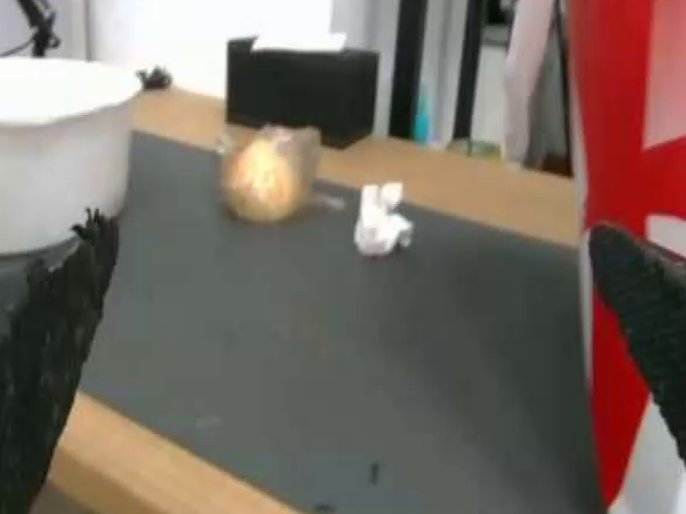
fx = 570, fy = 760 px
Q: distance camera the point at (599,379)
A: 27.8 centimetres.
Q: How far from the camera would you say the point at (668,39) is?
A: 21.8 centimetres.
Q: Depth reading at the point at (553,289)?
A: 50.9 centimetres.
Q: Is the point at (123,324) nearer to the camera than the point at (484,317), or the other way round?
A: The point at (123,324).
